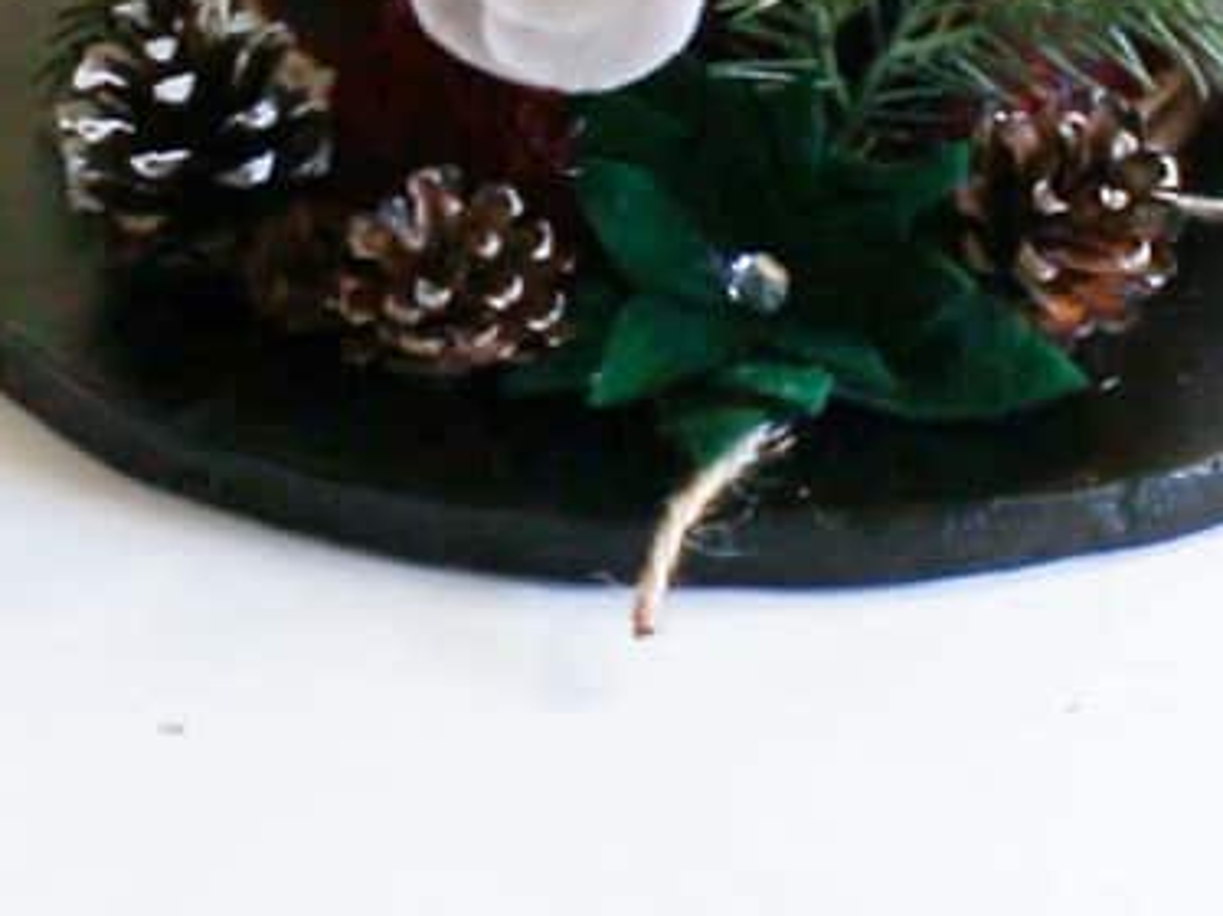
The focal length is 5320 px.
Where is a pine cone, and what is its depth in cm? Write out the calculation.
Location: (191, 122)
Edge pixels: (67, 194), (305, 53)
Size in the image = sqrt((305 - 67)^2 + (194 - 53)^2) = 277 px
Physical size: about 4.5 cm
Distance from the camera = focal length * physical size / size in the image = 5320 * 4.5 / 277 = 86.4 cm
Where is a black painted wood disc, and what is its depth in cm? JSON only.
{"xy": [845, 485], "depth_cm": 80.8}
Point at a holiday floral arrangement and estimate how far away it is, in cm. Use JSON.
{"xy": [773, 57], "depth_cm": 84.9}
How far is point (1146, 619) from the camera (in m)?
0.80
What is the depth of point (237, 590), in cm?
80.1
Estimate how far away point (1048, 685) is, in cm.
78.0
